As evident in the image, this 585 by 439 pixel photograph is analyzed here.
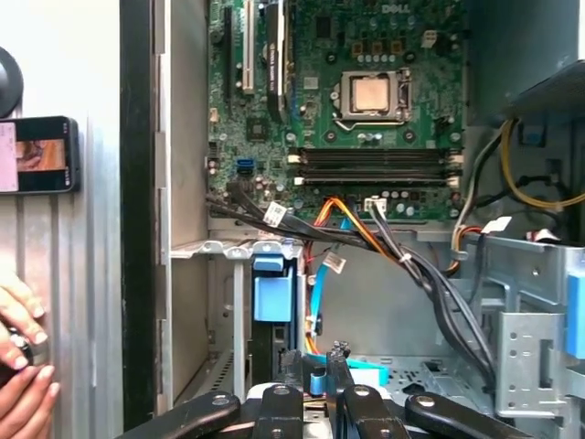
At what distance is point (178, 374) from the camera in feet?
0.900

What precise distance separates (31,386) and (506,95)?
523mm

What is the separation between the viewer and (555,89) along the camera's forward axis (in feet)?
0.806

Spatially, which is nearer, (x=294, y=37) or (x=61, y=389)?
(x=294, y=37)

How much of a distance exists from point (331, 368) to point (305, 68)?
11.55 inches

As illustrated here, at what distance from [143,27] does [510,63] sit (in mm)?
261

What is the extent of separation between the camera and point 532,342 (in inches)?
7.97

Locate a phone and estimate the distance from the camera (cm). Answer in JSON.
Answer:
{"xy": [37, 154], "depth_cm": 37.1}

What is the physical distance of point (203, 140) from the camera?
347 mm

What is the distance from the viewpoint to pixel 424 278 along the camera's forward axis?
0.292m

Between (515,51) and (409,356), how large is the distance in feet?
0.947

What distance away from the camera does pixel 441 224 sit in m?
0.356

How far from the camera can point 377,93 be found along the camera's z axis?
341 mm

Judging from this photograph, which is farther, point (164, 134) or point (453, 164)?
point (453, 164)

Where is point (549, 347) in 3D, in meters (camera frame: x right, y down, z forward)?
(0.145, 0.070, 0.202)

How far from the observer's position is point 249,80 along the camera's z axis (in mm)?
337

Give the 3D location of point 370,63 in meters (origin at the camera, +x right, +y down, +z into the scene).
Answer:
(0.074, -0.153, 0.343)
